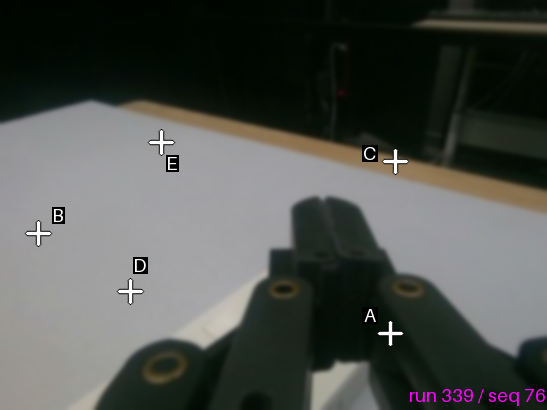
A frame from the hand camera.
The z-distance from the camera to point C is 19.4 in.
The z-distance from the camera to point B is 13.0 in.
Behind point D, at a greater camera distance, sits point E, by 10.1 in.
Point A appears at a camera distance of 2.5 in.
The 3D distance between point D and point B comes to 5.1 in.
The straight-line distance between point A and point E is 19.8 in.
